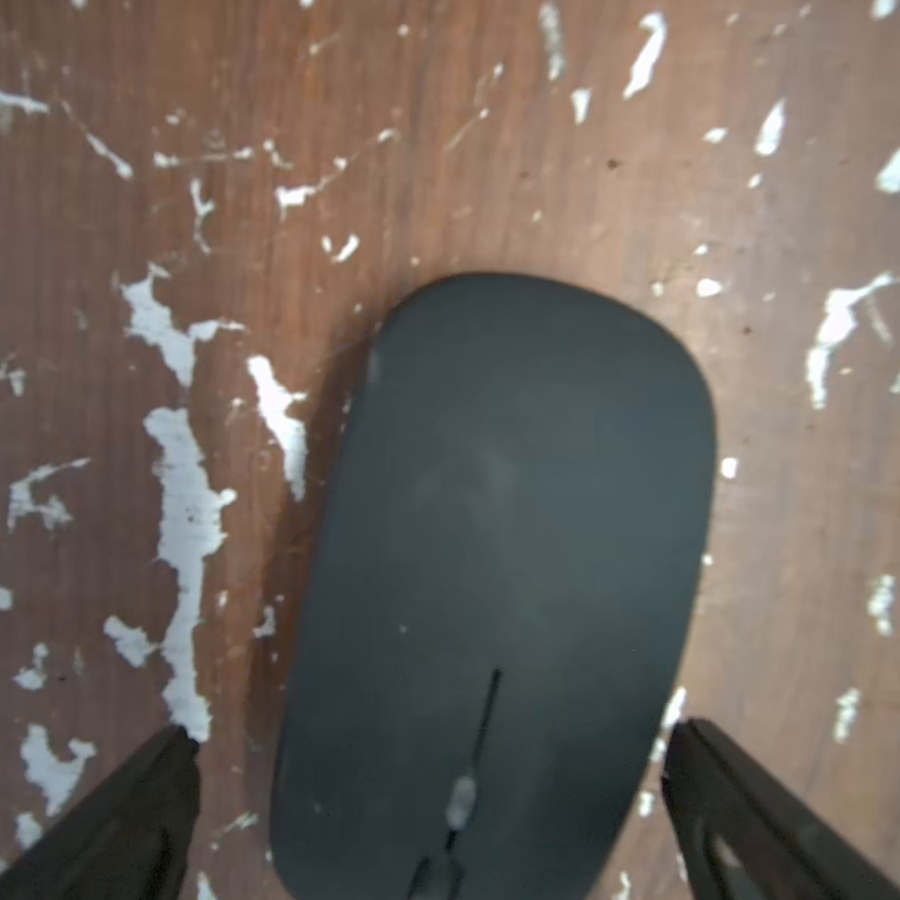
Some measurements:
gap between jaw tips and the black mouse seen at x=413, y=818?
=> 15 millimeters.
